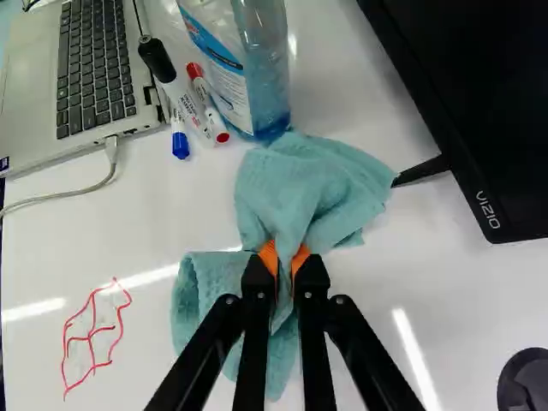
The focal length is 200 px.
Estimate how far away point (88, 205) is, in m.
0.232
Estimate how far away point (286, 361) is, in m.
0.180
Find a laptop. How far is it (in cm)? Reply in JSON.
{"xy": [77, 83], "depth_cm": 25.9}
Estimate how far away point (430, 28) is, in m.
0.173
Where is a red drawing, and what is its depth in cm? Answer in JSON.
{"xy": [94, 331], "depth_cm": 19.9}
